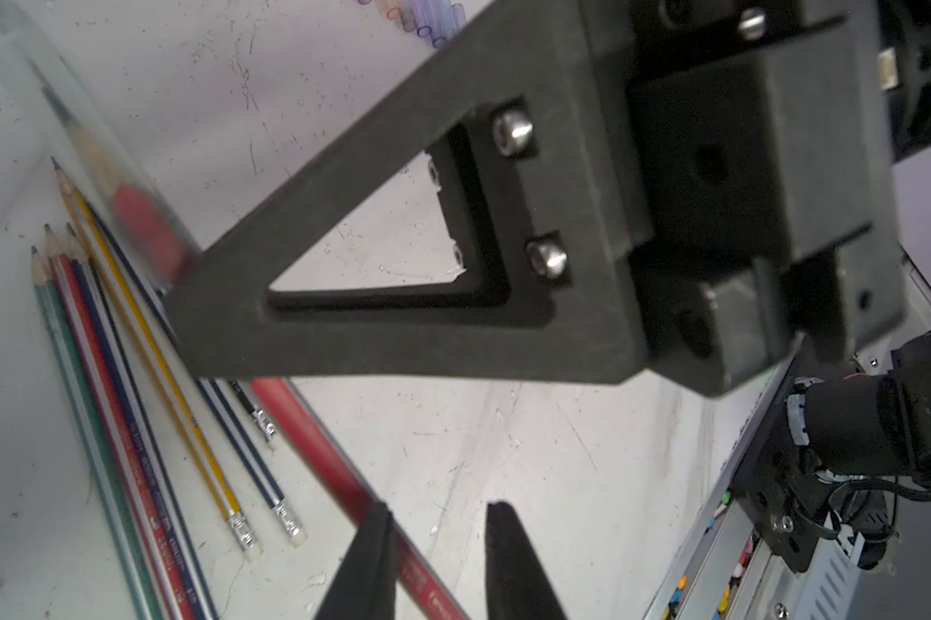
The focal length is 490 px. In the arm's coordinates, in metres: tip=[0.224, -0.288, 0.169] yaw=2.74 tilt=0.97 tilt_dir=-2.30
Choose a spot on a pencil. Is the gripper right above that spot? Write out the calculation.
Pencil: pixel (64, 348)
Where the gripper would land: (305, 507)
Error right in the image ~ -0.105 m
Error up in the image ~ 0.058 m
Image right, in the arm's axes = (cos(yaw), sin(yaw)) = (cos(2.74), sin(2.74)) = (-0.920, 0.391)
Image up, in the arm's axes = (-sin(yaw), cos(yaw)) = (-0.391, -0.920)
Move = error right * image right + error up * image up = -0.105 * (-0.920, 0.391) + 0.058 * (-0.391, -0.920) = (0.074, -0.094) m
Goal = tip + move = (0.224, -0.288) + (0.074, -0.094) = (0.298, -0.382) m
Distance to move = sqrt(0.074**2 + (-0.094)**2) = 0.120 m
Lined up (within 0.02 m)? 0.120 >= 0.02, so no
